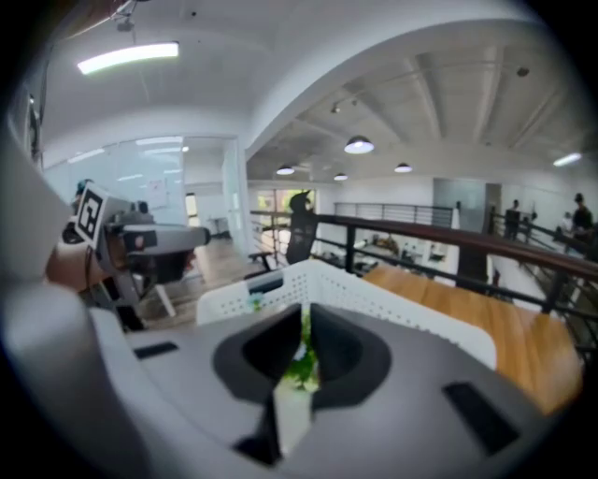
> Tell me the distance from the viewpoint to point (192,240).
About 133 millimetres
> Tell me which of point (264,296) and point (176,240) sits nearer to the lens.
Point (176,240)
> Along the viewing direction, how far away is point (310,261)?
About 322 millimetres
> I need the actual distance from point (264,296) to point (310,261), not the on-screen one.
About 127 millimetres
